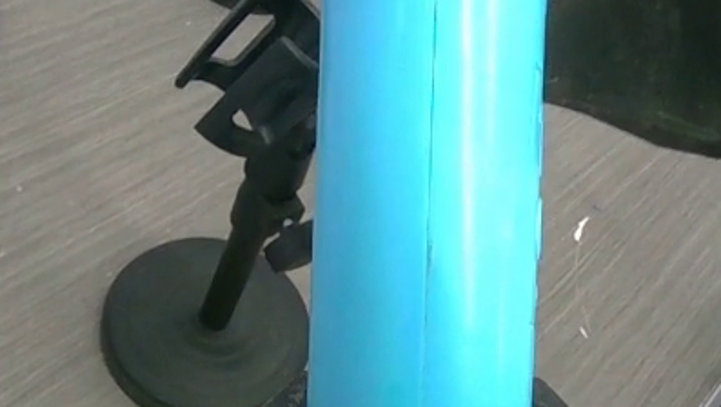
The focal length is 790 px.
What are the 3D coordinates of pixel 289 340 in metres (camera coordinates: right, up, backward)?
(-0.039, -0.078, -0.442)

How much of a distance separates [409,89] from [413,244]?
0.02 metres

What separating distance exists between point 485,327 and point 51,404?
0.34 m

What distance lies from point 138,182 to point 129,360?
0.12 m

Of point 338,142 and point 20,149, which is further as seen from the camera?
point 20,149

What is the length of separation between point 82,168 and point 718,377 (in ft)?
1.48

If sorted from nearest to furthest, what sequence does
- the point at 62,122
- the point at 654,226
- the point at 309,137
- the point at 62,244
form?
the point at 309,137, the point at 62,244, the point at 62,122, the point at 654,226

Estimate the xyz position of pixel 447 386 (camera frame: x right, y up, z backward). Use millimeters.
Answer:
(11, -23, -98)

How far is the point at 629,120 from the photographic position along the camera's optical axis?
18.2 cm

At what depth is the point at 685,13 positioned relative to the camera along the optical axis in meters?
0.19

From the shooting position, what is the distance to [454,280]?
10.1 centimetres

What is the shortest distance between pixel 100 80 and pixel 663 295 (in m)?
0.42

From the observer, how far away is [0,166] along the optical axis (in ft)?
1.50

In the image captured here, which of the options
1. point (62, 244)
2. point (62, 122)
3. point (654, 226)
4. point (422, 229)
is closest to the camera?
point (422, 229)

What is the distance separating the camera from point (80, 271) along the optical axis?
436 millimetres

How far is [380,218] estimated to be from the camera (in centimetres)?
10.2

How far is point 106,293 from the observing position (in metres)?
0.43

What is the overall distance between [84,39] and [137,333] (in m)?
0.21

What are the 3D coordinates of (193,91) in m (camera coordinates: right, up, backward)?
(-0.107, 0.071, -0.532)

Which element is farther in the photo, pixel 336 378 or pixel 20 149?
pixel 20 149

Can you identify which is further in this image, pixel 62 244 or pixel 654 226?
pixel 654 226

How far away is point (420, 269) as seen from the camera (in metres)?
0.10

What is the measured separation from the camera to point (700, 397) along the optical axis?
527 millimetres
